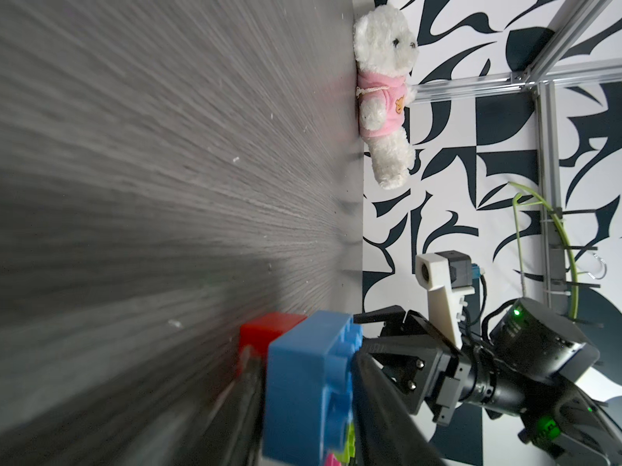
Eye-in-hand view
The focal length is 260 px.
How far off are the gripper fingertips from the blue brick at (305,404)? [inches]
Around 1.0 inches.
